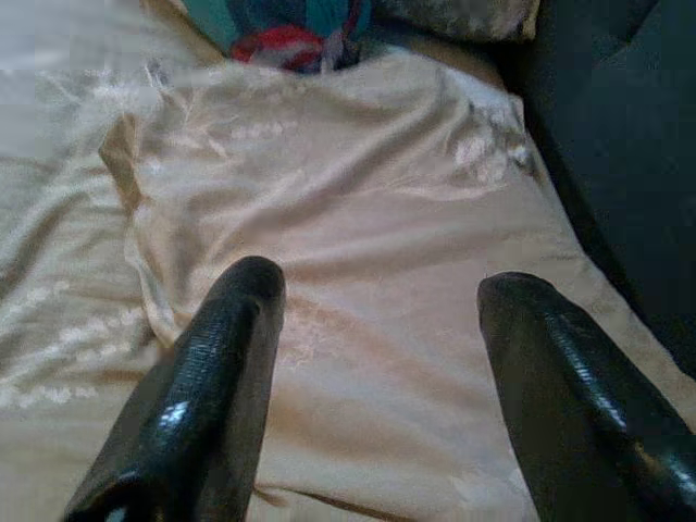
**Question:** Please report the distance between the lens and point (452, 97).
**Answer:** About 47.1 centimeters.

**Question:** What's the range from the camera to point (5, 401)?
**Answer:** About 31.8 centimeters.

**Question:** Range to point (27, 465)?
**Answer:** About 29.8 centimeters.

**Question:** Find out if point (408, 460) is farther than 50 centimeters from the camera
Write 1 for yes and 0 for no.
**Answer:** 0

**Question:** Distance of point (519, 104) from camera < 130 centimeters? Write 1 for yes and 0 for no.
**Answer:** 1

